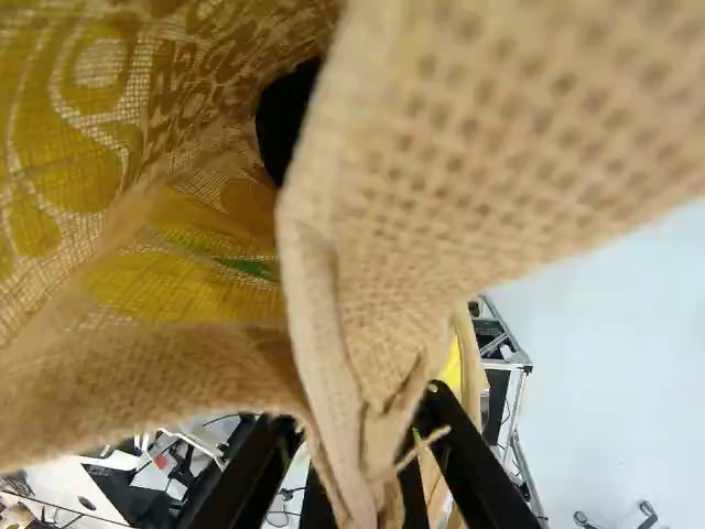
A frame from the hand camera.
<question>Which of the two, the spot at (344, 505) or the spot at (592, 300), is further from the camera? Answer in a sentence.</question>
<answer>The spot at (592, 300) is further away.</answer>
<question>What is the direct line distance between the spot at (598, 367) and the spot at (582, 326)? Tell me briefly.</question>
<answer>Close to 23.9 cm.</answer>
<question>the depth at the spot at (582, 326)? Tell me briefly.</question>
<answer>114.6 cm, roughly.</answer>
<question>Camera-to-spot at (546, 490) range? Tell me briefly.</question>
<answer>150.0 cm from the camera.</answer>
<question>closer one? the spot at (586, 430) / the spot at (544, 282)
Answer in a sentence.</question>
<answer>The spot at (544, 282) is the nearer one.</answer>
